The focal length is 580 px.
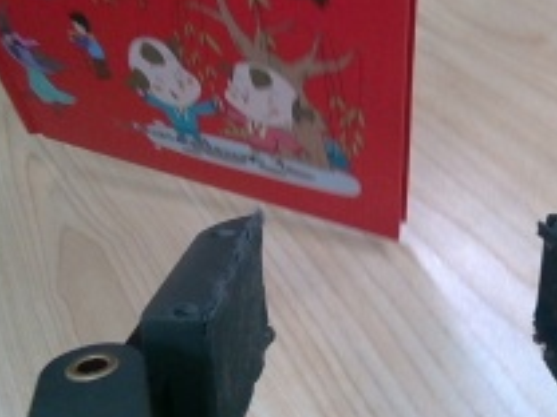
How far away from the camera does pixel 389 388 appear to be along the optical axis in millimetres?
183

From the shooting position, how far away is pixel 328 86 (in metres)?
0.185

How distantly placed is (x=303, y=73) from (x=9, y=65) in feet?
0.476

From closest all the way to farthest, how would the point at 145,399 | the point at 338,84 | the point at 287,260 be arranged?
the point at 145,399, the point at 338,84, the point at 287,260

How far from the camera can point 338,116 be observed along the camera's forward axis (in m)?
0.190

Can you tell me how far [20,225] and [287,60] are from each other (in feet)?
0.513

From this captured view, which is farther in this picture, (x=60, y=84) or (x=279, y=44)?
(x=60, y=84)

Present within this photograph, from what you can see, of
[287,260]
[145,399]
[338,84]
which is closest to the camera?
[145,399]

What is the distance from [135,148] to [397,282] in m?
0.127

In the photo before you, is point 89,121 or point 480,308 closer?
point 480,308

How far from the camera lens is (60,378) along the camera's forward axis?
67 mm

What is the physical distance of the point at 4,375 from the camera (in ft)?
0.747

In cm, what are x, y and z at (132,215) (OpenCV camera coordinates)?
(-6.2, 0.3, 26.1)

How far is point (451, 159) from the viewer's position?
0.758 feet

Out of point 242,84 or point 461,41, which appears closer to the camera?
point 242,84

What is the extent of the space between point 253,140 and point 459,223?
8.3 centimetres

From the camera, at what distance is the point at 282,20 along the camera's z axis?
177mm

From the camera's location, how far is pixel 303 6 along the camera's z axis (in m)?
0.170

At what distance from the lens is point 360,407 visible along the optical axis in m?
0.182

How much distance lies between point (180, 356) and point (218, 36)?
14.5 centimetres

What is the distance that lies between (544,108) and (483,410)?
0.132 m

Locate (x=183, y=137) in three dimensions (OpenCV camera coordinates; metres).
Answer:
(-0.037, -0.028, 0.239)

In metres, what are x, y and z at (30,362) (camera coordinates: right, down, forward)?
(-0.091, 0.058, 0.228)
